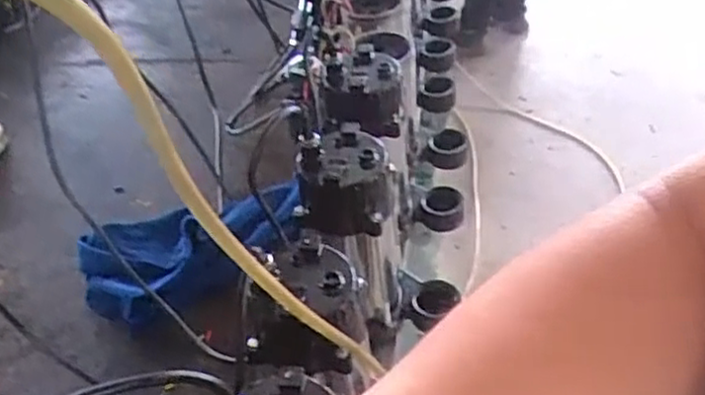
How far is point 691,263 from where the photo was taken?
308 millimetres

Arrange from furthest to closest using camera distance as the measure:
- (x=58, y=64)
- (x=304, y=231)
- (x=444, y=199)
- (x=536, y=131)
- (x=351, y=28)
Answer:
(x=536, y=131), (x=58, y=64), (x=351, y=28), (x=444, y=199), (x=304, y=231)

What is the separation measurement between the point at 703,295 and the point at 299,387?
28.0 cm

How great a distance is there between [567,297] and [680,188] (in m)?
0.070

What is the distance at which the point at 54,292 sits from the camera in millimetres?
962

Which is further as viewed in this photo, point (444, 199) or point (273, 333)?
point (444, 199)

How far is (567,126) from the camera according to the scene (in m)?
2.448

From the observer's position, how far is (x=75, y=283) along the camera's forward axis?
3.117 ft

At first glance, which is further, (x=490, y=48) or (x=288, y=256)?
(x=490, y=48)

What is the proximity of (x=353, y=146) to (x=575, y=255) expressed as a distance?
1.288ft

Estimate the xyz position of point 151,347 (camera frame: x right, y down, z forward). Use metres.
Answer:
(-0.240, 0.179, 0.851)

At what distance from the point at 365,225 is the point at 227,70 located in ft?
2.416

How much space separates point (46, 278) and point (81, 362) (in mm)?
218

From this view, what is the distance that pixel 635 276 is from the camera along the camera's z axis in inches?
12.30

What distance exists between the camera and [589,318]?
30.6 cm

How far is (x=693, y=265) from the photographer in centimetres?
30.6

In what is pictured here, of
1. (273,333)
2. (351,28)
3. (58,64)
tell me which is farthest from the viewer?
(58,64)

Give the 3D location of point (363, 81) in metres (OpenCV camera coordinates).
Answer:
(0.012, -0.125, 0.778)

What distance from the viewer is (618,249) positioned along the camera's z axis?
1.054ft

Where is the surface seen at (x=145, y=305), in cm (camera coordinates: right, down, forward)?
(-24.4, 12.8, 83.8)

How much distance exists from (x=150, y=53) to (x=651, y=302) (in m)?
1.163

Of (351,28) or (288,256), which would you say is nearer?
(288,256)

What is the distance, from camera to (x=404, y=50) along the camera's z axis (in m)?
0.927
